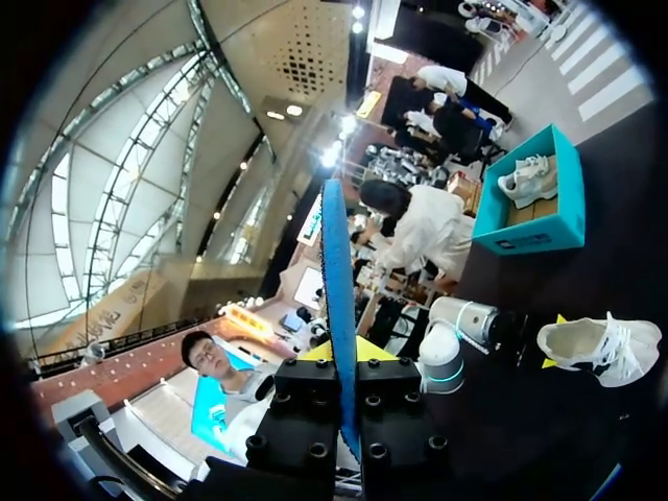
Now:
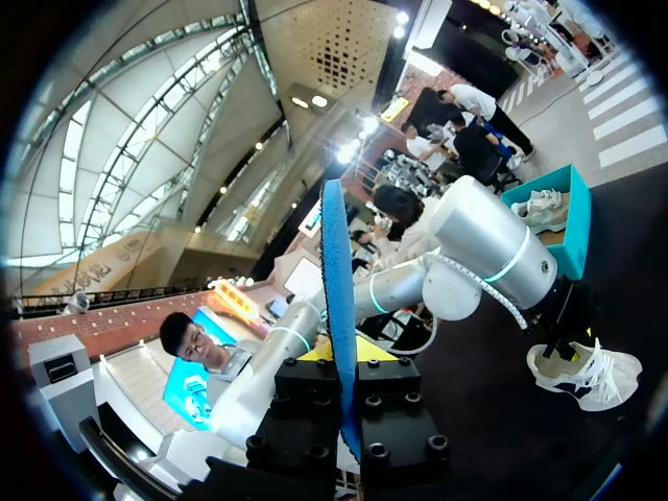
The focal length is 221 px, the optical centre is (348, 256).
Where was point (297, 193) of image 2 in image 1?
[290, 204]
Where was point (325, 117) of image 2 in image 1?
[302, 125]
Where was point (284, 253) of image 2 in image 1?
[288, 266]
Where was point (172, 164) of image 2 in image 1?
[162, 199]
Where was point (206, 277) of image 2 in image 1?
[215, 304]
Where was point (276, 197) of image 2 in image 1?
[270, 213]
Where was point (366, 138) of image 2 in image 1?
[347, 138]
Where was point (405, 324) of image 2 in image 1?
[415, 318]
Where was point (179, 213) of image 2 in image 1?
[177, 246]
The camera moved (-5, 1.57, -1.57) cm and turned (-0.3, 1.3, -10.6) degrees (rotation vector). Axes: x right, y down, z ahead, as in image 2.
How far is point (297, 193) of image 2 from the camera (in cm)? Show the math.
Match in image 1: (290, 204)
Lens distortion: small
Without the rotation = (290, 204) rotated by (0.3, -1.3, 10.6) degrees = (295, 192)
Parallax in x = 295 - 297 = -2 px, too small to triangulate
Estimated depth ≈ 696.8 cm
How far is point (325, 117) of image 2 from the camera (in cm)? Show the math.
Match in image 1: (302, 125)
Lens distortion: too large to triangulate
Estimated depth ≈ 541.0 cm
